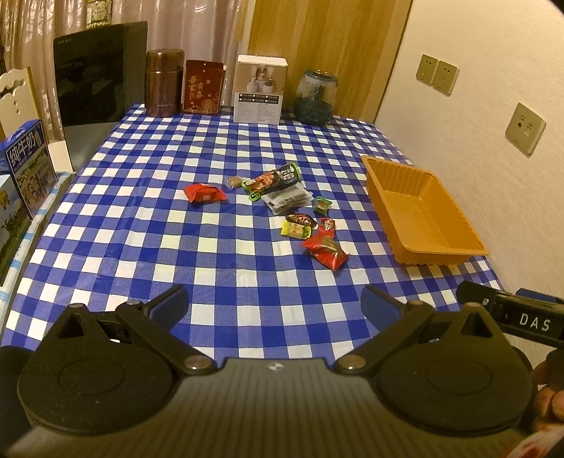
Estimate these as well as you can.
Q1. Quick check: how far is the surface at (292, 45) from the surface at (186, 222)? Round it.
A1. 64cm

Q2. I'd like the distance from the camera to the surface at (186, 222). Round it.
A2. Estimated at 39cm.

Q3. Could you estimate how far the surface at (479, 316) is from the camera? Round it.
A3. Roughly 7cm from the viewpoint.

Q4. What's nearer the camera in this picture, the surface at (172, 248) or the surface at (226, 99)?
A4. The surface at (172, 248) sits closer.

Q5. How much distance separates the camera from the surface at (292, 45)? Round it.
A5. 67cm or so.

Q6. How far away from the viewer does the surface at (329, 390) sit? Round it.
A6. Looks like 5cm.

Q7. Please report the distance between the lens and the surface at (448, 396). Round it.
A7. 4cm or so.

